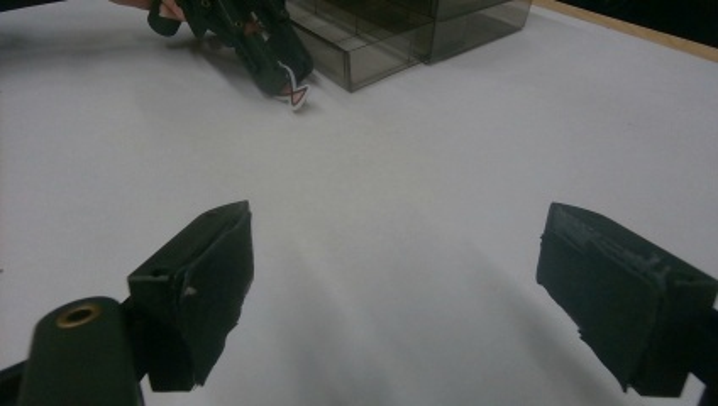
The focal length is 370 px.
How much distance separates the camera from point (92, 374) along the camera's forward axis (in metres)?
0.048

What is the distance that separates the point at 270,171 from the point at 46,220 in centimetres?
11.6

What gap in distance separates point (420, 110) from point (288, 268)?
0.494ft

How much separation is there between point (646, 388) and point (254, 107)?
25.3cm

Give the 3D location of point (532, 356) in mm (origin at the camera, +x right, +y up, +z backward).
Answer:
(66, -58, -138)

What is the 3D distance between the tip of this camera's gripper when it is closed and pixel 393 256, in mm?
62

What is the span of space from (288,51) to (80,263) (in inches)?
7.40

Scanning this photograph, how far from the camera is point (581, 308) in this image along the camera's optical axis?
8.4cm

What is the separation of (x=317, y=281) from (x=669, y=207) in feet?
0.615

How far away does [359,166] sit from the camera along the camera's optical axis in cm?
21.6

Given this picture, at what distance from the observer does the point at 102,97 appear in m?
0.274

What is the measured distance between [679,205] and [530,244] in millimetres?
91

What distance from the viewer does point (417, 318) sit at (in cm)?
14.9

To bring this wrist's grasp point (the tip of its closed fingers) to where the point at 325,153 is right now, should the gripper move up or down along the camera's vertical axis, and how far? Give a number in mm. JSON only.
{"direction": "up", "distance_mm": 37}

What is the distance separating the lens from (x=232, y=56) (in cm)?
31.8

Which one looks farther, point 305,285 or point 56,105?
point 56,105

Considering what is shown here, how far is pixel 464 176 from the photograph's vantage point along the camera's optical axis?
210mm

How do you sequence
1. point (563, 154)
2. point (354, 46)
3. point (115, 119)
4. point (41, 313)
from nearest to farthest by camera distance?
point (41, 313), point (563, 154), point (115, 119), point (354, 46)

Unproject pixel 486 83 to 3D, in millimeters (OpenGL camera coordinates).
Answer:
(99, 92, -284)

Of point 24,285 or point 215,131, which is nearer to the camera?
point 24,285

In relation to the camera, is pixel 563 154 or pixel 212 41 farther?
pixel 212 41

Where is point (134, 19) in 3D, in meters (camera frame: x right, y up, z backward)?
(-0.236, 0.193, -0.385)

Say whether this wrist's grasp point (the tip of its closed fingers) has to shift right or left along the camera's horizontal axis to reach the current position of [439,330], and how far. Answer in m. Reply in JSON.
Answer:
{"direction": "right", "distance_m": 0.023}

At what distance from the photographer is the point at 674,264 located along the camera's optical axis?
66 millimetres

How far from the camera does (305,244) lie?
17.6 cm

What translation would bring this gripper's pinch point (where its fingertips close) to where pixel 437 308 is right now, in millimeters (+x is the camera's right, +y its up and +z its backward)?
(24, -38, -40)

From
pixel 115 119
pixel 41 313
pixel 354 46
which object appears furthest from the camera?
pixel 354 46
